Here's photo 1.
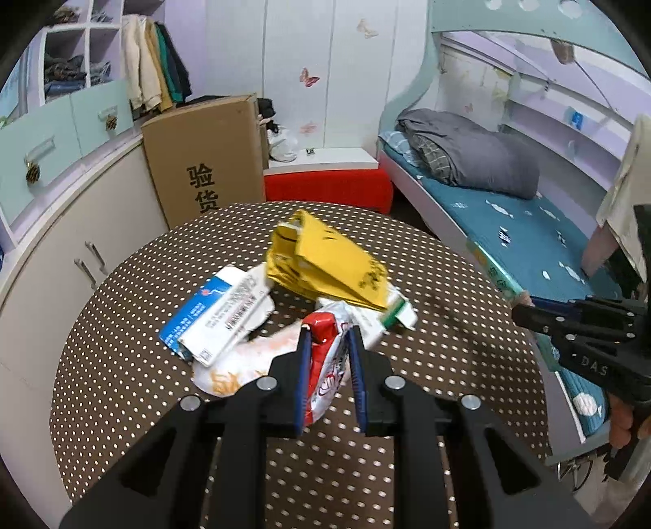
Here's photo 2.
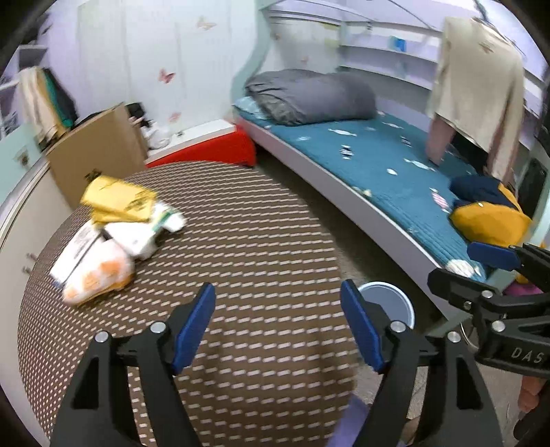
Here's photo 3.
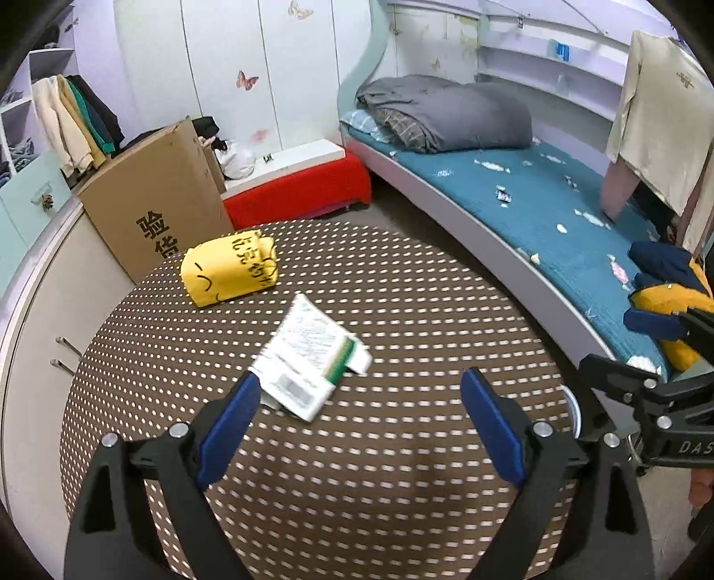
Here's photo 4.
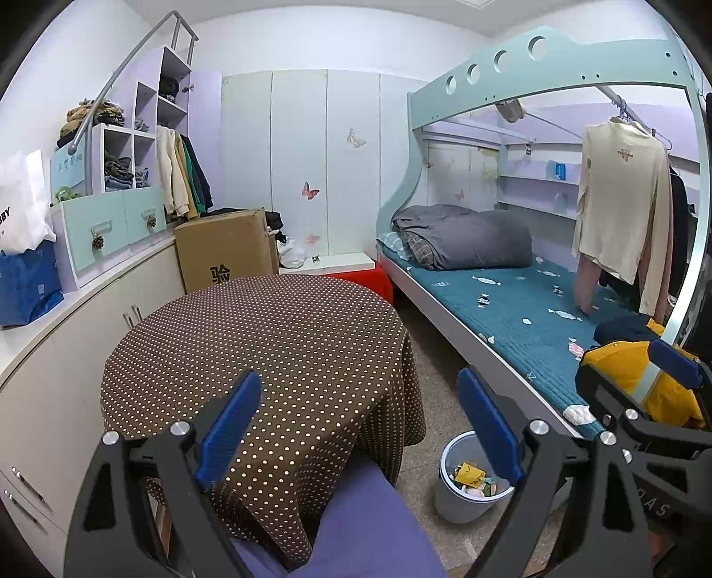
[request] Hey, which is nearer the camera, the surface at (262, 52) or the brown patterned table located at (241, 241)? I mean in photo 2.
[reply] brown patterned table located at (241, 241)
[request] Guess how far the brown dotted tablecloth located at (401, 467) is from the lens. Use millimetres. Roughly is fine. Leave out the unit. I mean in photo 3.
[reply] 158
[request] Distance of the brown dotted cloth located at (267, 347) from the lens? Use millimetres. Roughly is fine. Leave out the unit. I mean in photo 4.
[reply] 405
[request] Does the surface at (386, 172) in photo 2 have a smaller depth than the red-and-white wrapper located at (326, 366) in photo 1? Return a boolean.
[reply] False
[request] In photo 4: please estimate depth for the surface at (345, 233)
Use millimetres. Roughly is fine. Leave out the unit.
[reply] 2029
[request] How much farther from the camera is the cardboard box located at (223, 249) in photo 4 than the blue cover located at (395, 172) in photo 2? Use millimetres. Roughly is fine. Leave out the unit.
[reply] 362
